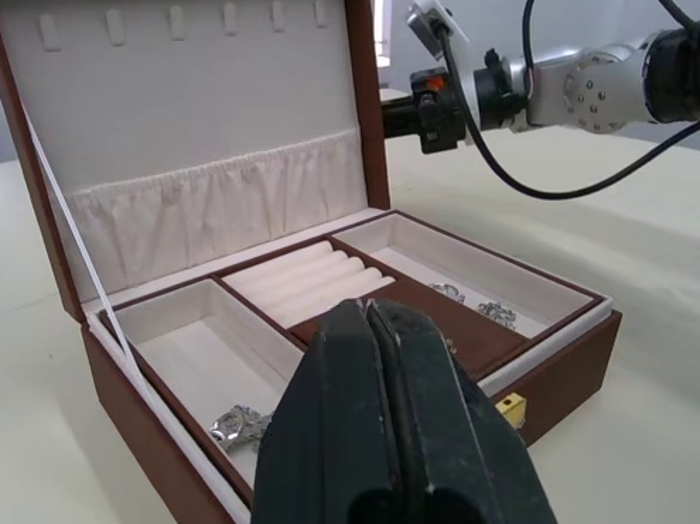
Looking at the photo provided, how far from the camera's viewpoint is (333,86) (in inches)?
14.99

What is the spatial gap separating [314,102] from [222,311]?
0.518ft

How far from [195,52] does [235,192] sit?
0.085 metres

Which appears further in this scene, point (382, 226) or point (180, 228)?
point (382, 226)

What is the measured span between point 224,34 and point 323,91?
0.258ft

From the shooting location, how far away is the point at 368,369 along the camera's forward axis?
0.236 feet

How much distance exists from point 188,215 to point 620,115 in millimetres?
284

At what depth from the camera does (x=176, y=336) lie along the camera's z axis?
30.7cm

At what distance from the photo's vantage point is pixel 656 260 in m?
0.461

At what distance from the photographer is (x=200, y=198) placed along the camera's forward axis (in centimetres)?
32.9

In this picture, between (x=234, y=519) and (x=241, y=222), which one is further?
(x=241, y=222)

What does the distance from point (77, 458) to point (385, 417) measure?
258 mm

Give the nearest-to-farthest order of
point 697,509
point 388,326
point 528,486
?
point 528,486, point 388,326, point 697,509

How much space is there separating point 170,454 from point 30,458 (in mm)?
112

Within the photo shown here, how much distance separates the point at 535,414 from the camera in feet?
0.884

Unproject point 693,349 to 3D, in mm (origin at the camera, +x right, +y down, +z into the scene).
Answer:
(212, 54, 354)

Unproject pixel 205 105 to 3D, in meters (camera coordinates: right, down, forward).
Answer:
(-0.086, -0.093, 0.326)

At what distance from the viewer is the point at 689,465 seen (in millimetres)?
273

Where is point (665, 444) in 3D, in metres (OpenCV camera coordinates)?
(0.157, 0.091, 0.284)

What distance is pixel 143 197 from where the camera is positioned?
308 millimetres

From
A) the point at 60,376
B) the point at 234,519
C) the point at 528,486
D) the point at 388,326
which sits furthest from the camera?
the point at 60,376

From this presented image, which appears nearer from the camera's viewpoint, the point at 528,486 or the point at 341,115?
the point at 528,486

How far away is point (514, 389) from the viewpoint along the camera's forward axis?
9.57 inches
